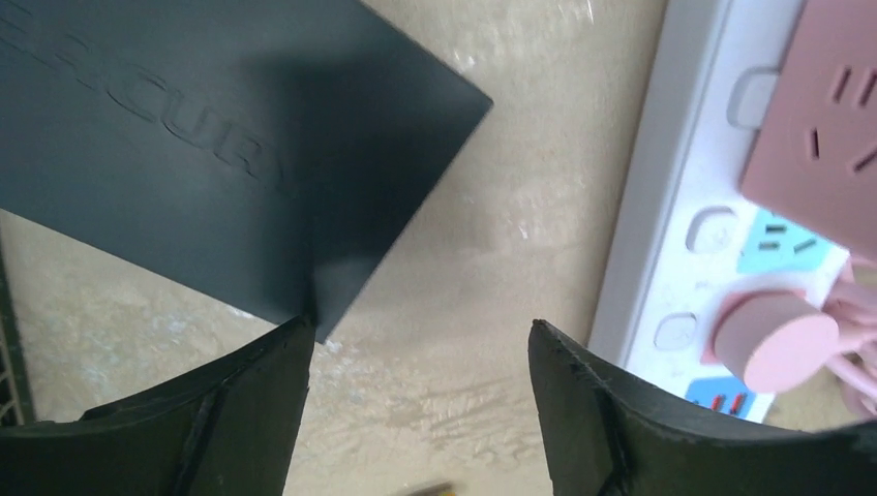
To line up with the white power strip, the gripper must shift right.
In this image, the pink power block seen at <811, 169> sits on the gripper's right.
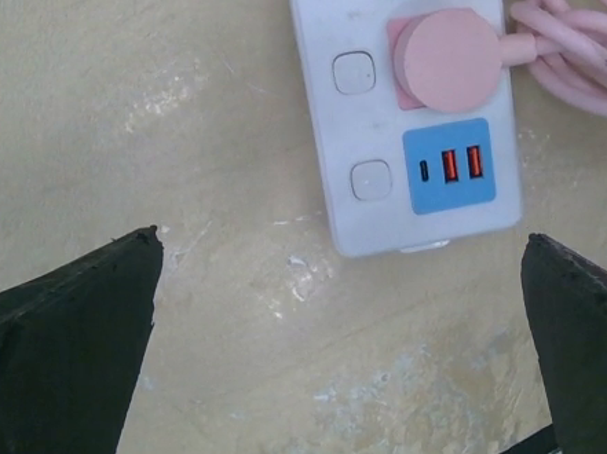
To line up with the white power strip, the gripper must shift right.
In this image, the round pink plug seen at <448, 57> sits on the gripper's right.
